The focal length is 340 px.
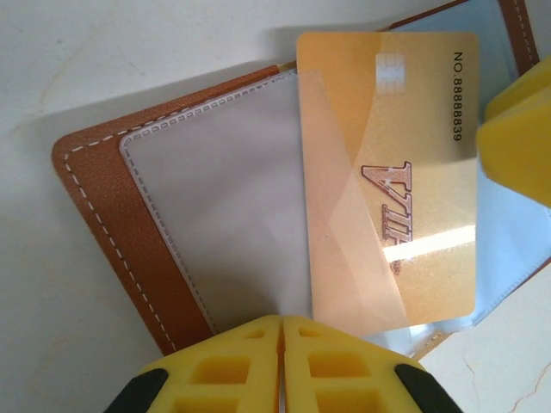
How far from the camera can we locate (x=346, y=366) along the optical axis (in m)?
0.071

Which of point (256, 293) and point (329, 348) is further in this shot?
point (256, 293)

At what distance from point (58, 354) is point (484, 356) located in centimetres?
14.3

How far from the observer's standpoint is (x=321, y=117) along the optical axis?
89 mm

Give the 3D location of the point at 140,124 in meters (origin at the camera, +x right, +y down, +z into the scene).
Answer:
(-0.033, -0.020, 0.081)

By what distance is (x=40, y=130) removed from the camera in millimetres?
79

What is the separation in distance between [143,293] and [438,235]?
8.3 cm

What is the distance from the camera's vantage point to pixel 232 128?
0.086 m

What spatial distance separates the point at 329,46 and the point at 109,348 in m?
0.095

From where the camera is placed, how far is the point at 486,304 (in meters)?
0.115

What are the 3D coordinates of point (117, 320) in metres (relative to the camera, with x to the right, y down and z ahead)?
(-0.040, 0.029, 0.086)

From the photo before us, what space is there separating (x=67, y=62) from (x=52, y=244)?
0.144ft

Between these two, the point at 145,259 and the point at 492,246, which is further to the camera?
the point at 492,246

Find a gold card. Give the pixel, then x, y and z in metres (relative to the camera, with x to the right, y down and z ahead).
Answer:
(392,172), at (0.032, -0.009, 0.093)

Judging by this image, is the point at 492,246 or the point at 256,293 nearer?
the point at 256,293

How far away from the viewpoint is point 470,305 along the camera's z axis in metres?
0.104

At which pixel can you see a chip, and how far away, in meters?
[392, 69], 0.089 meters

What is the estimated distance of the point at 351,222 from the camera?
0.309 feet

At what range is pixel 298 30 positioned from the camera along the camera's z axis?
10.0 cm
